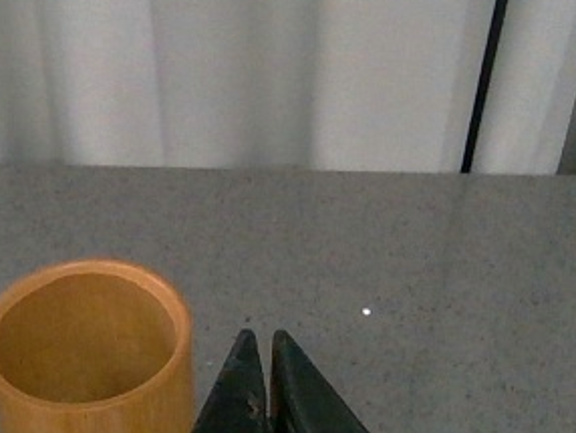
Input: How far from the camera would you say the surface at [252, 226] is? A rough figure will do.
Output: about 58 cm
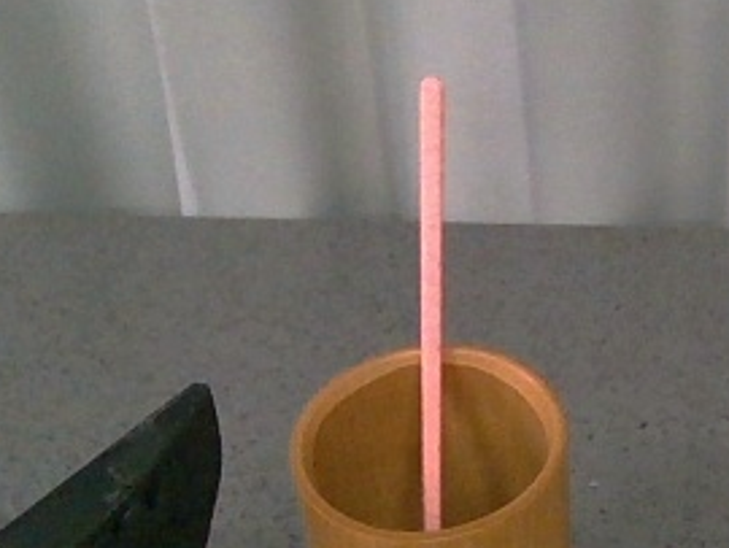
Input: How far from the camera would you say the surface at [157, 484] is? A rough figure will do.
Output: about 9 cm
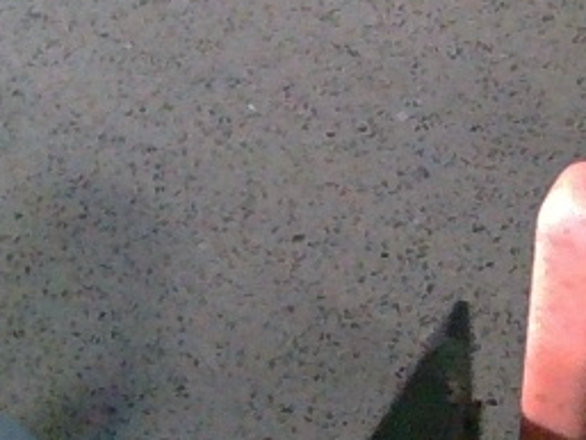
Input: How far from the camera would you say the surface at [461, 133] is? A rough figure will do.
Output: about 30 cm
